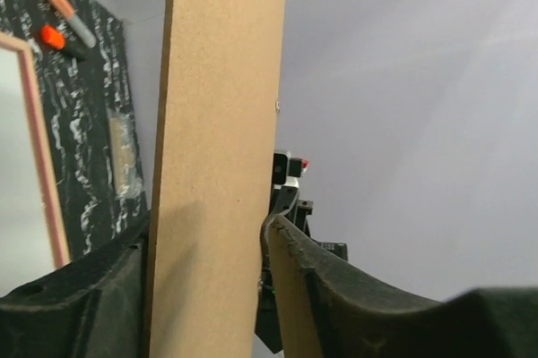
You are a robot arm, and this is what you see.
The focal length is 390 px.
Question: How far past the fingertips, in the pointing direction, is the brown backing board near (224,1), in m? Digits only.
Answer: 0.07

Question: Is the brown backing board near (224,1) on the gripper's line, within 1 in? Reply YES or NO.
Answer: NO

